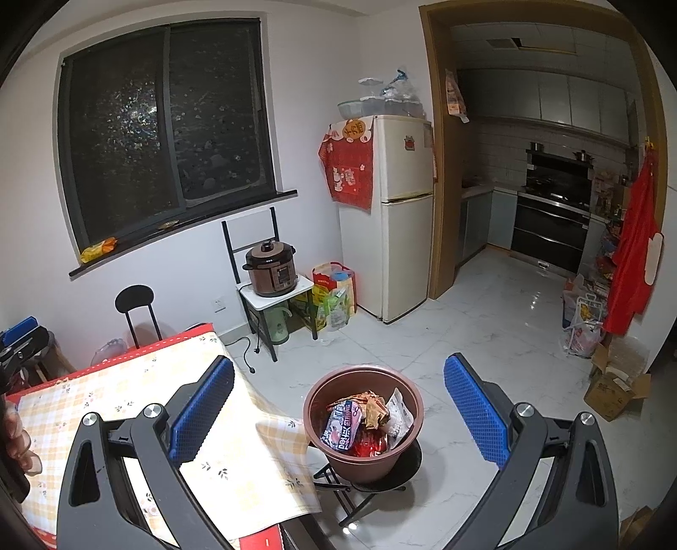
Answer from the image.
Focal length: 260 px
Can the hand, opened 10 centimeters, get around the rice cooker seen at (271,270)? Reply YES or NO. NO
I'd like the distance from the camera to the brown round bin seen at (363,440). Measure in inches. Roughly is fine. The brown round bin seen at (363,440) sits about 20 inches away.
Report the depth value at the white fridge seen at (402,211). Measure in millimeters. 1473 millimeters.
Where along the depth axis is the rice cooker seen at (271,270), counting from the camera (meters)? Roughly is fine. About 1.35 meters from the camera.
